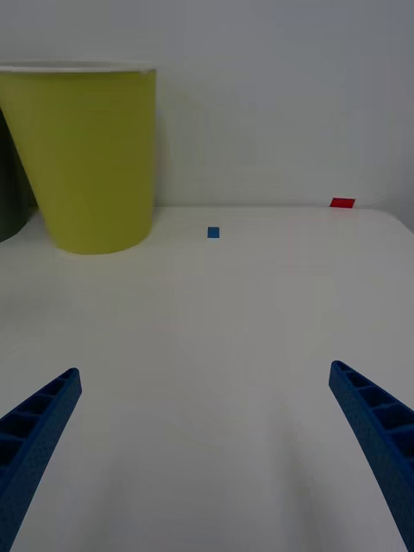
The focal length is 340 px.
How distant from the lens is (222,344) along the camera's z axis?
1.132ft

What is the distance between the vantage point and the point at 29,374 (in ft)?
1.007

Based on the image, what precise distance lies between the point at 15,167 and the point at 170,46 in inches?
11.65

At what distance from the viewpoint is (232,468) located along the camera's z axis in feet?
0.794

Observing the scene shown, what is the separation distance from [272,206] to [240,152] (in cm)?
12.4

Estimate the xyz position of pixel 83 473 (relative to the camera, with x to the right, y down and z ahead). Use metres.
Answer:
(-0.085, 0.138, 0.237)

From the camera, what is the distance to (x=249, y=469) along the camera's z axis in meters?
0.242

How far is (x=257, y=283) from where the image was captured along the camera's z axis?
0.438 meters

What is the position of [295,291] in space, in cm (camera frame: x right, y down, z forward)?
(11.4, 1.7, 42.3)

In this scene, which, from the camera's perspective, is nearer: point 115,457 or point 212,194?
point 115,457

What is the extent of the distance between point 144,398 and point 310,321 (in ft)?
0.650

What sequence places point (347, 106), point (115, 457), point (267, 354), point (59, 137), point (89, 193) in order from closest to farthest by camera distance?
point (115, 457) → point (267, 354) → point (59, 137) → point (89, 193) → point (347, 106)

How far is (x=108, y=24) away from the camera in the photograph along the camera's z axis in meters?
0.481

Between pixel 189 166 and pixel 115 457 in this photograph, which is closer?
pixel 115 457

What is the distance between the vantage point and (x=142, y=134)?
43.4cm

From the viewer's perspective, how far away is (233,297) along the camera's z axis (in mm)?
410

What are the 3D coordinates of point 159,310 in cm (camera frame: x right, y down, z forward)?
(-5.0, 3.6, 38.8)

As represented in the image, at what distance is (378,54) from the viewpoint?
1.667 ft

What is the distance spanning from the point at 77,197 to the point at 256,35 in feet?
1.162

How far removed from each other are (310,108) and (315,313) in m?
0.363

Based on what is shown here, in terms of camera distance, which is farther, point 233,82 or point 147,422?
point 233,82

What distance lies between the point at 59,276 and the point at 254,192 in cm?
38.1

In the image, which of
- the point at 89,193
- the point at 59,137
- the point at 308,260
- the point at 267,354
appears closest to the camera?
the point at 267,354
